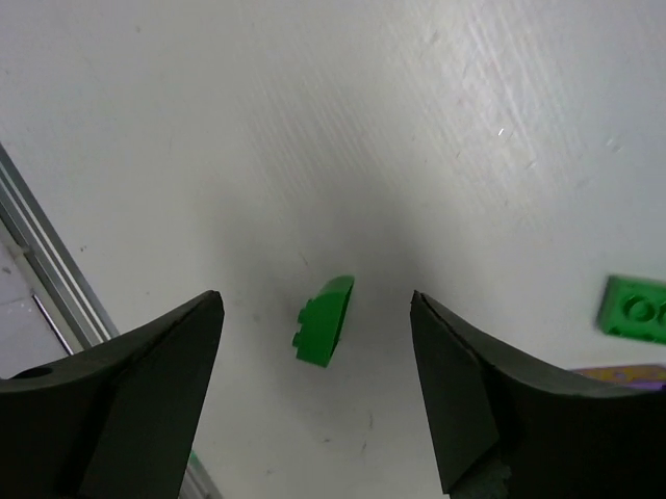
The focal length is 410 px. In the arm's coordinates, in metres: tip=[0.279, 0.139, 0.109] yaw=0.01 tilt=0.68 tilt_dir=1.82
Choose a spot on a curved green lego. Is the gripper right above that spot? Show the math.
Curved green lego: pixel (326, 320)
Going straight down, the gripper lands at: (354, 245)
Offset right in the image ~ -0.010 m
Offset up in the image ~ -0.038 m
Image right, in the arm's axes = (cos(yaw), sin(yaw)) = (cos(0.01), sin(0.01)) = (1.000, 0.010)
Image up, in the arm's axes = (-sin(yaw), cos(yaw)) = (-0.010, 1.000)
Move = offset right * image right + offset up * image up = -0.010 * (1.000, 0.010) + (-0.038) * (-0.010, 1.000) = (-0.010, -0.038) m
Goal = tip + move = (0.279, 0.139) + (-0.010, -0.038) = (0.269, 0.101) m
Distance to move = sqrt((-0.010)**2 + (-0.038)**2) = 0.039 m
Lined up (within 0.02 m)? 0.039 >= 0.02, so no
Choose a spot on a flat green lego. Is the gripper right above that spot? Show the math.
Flat green lego: pixel (635, 310)
Going straight down, the gripper lands at: (354, 245)
Offset right in the image ~ 0.154 m
Offset up in the image ~ -0.026 m
Image right, in the arm's axes = (cos(yaw), sin(yaw)) = (cos(0.01), sin(0.01)) = (1.000, 0.010)
Image up, in the arm's axes = (-sin(yaw), cos(yaw)) = (-0.010, 1.000)
Move = offset right * image right + offset up * image up = 0.154 * (1.000, 0.010) + (-0.026) * (-0.010, 1.000) = (0.154, -0.024) m
Goal = tip + move = (0.279, 0.139) + (0.154, -0.024) = (0.433, 0.115) m
Distance to move = sqrt(0.154**2 + (-0.024)**2) = 0.156 m
Lined up (within 0.02 m)? 0.156 >= 0.02, so no
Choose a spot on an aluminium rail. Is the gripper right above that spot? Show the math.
Aluminium rail: pixel (48, 270)
Going straight down, the gripper lands at: (354, 245)
Offset right in the image ~ -0.227 m
Offset up in the image ~ -0.031 m
Image right, in the arm's axes = (cos(yaw), sin(yaw)) = (cos(0.01), sin(0.01)) = (1.000, 0.010)
Image up, in the arm's axes = (-sin(yaw), cos(yaw)) = (-0.010, 1.000)
Move = offset right * image right + offset up * image up = -0.227 * (1.000, 0.010) + (-0.031) * (-0.010, 1.000) = (-0.227, -0.033) m
Goal = tip + move = (0.279, 0.139) + (-0.227, -0.033) = (0.052, 0.106) m
Distance to move = sqrt((-0.227)**2 + (-0.033)**2) = 0.229 m
Lined up (within 0.02 m)? 0.229 >= 0.02, so no
